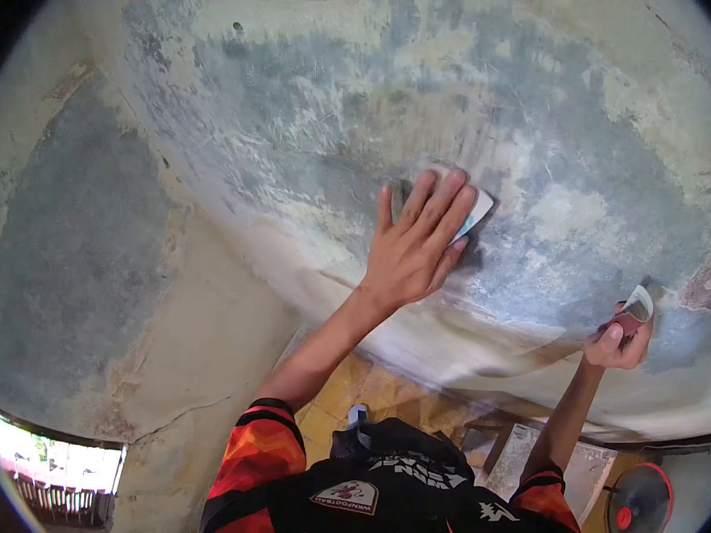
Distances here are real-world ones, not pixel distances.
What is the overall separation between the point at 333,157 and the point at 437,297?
29.8 centimetres

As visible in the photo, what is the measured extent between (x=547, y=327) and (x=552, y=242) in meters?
0.197

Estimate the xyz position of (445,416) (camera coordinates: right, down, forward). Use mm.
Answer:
(502, 858, 1324)

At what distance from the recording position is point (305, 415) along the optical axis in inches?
54.24

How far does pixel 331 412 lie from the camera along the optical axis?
1428mm

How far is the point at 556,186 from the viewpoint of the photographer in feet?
0.543

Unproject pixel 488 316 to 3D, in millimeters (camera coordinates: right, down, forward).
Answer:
(221, 84, 413)

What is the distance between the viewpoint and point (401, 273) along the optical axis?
285 millimetres

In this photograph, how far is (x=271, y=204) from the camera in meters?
0.499

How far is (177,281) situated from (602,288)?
105.8 centimetres

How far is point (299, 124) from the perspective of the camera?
0.875 ft

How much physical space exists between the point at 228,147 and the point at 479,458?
147.8cm

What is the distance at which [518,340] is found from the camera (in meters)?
0.428

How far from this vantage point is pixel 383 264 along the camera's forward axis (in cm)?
30.5

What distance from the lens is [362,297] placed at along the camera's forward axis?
0.329 metres

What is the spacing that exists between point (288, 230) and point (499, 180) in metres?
0.457

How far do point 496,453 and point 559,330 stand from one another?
0.601m

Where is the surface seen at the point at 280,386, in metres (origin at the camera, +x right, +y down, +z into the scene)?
(-0.111, 0.174, 0.361)
